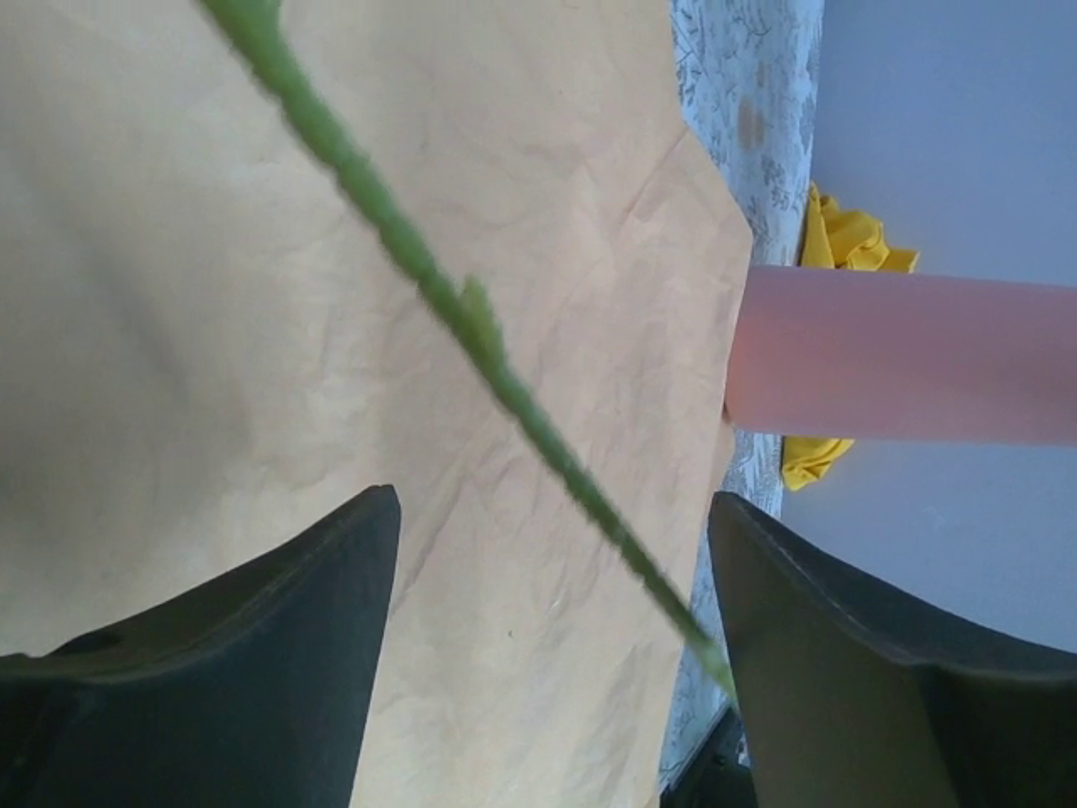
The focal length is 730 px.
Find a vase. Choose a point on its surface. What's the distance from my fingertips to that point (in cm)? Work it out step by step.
Where the fingertips would meet: at (556, 503), depth ~ 14.9 cm
Vase: at (877, 354), depth ~ 45.6 cm
Forward = object depth - fingertip depth = 45.6 - 14.9 = 30.7 cm
Right of the fingertips ~ 19.8 cm
Down from the fingertips ~ -5.5 cm
Distance = sqrt(forward**2 + right**2 + down**2) = sqrt(30.7**2 + 19.8**2 + (-5.5)**2) = 36.9 cm
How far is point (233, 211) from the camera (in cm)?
15.9
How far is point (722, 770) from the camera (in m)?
0.571
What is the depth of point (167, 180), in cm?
14.5
